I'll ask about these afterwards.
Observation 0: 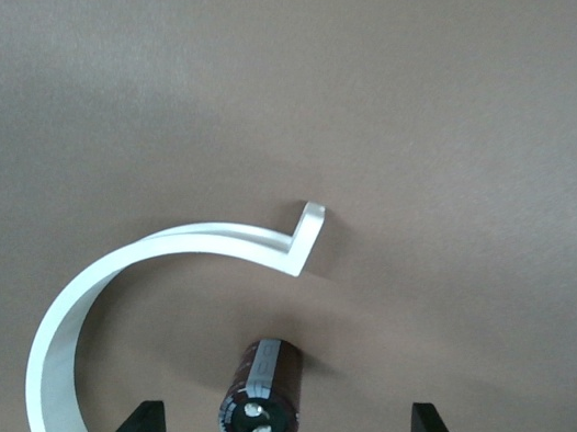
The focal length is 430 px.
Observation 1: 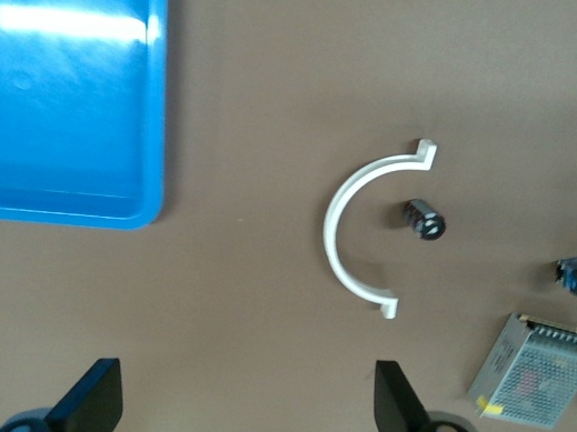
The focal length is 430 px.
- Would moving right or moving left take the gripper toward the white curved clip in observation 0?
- Left
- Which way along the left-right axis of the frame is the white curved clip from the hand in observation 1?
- Right
